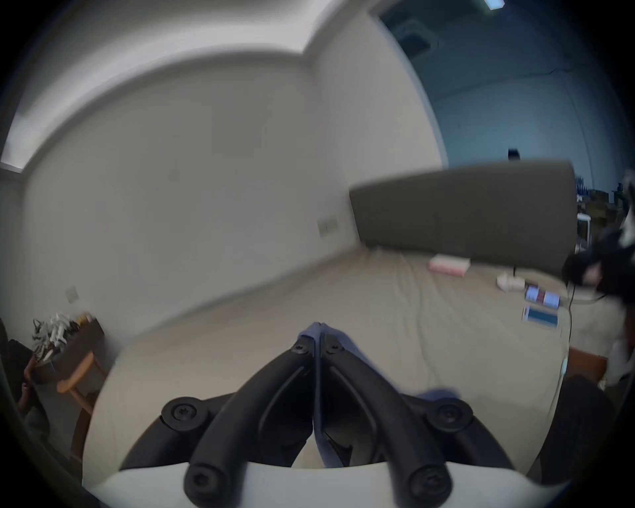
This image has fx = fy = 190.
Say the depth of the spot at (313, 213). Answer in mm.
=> 1390
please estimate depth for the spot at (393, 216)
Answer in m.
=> 1.140
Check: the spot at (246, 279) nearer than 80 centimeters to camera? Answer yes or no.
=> No
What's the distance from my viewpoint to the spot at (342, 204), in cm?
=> 149.0
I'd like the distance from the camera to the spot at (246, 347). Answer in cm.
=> 63.9
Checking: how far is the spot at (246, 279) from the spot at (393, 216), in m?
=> 1.069
